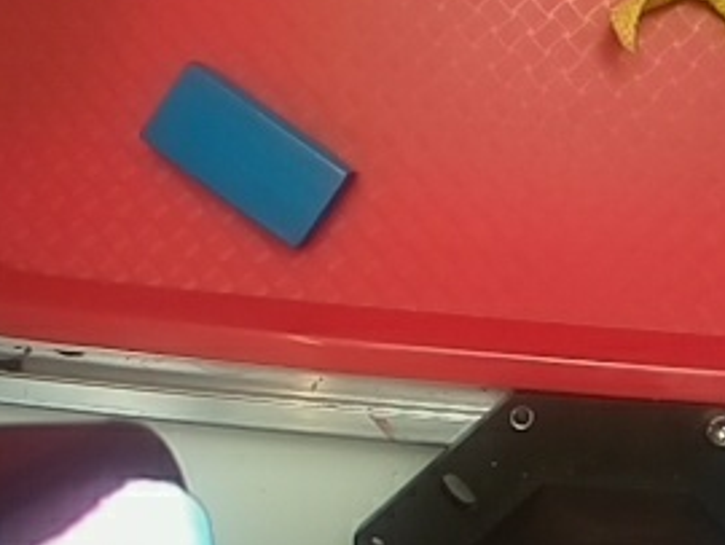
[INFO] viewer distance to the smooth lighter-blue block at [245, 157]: 294 millimetres
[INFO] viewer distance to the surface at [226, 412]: 322 millimetres
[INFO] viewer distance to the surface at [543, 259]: 291 millimetres
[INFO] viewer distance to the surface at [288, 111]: 299 millimetres
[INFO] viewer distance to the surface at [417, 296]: 298 millimetres
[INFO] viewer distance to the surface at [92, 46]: 308 millimetres
